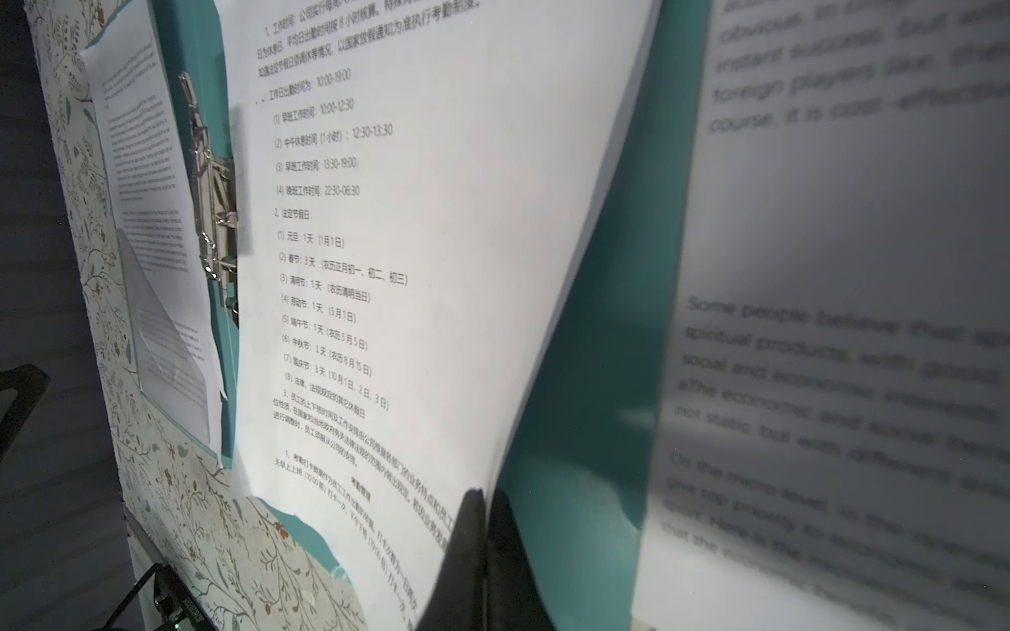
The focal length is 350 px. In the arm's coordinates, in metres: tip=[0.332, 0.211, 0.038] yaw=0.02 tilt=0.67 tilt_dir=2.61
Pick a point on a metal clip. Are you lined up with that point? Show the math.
Metal clip: at (212, 172)
Spot straight below the gripper: (523, 468)
Offset right in the image ~ -0.155 m
Offset up in the image ~ 0.100 m
Image right, in the arm's axes = (cos(yaw), sin(yaw)) = (cos(0.02), sin(0.02)) = (1.000, 0.020)
Image up, in the arm's axes = (-sin(yaw), cos(yaw)) = (-0.020, 1.000)
Move = offset right * image right + offset up * image up = -0.155 * (1.000, 0.020) + 0.100 * (-0.020, 1.000) = (-0.157, 0.097) m
New position = tip + move = (0.332, 0.211) + (-0.157, 0.097) = (0.175, 0.308) m
Distance to move = sqrt((-0.157)**2 + 0.097**2) = 0.185 m
Lined up (within 0.02 m)? 0.185 >= 0.02, so no
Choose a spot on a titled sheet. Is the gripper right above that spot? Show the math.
Titled sheet: at (829, 485)
Spot straight below the gripper: (523, 468)
Offset right in the image ~ 0.071 m
Offset up in the image ~ 0.018 m, ignoring height (the point only appears below the landing spot because of the viewpoint)
Image right, in the arm's axes = (cos(yaw), sin(yaw)) = (cos(0.02), sin(0.02)) = (1.000, 0.020)
Image up, in the arm's axes = (-sin(yaw), cos(yaw)) = (-0.020, 1.000)
Move = offset right * image right + offset up * image up = 0.071 * (1.000, 0.020) + 0.018 * (-0.020, 1.000) = (0.071, 0.019) m
New position = tip + move = (0.332, 0.211) + (0.071, 0.019) = (0.403, 0.230) m
Distance to move = sqrt(0.071**2 + 0.019**2) = 0.073 m
Lined up (within 0.02 m)? 0.073 >= 0.02, so no
